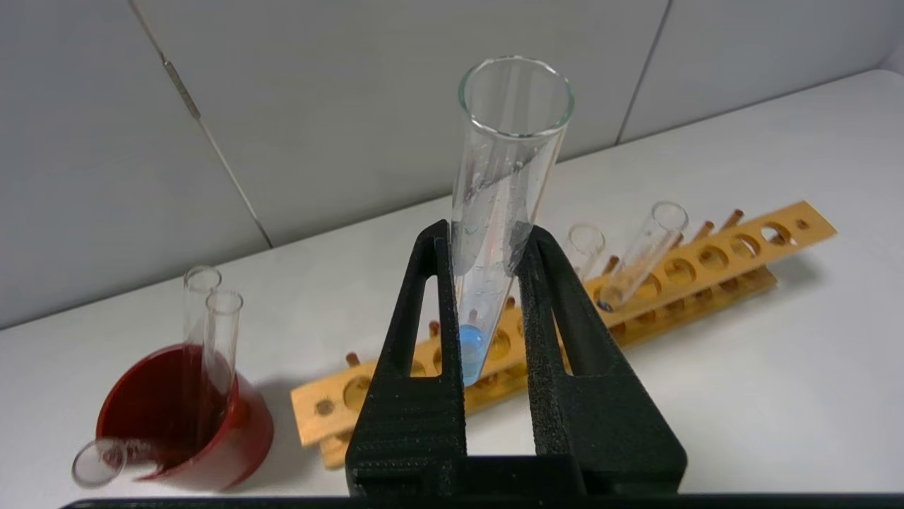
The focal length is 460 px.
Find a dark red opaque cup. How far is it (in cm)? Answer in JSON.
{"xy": [143, 411], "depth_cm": 29.4}
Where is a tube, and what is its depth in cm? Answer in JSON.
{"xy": [667, 221], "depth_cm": 22.8}
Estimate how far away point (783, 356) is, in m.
0.374
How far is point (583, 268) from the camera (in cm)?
22.7
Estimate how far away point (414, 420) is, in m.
0.075
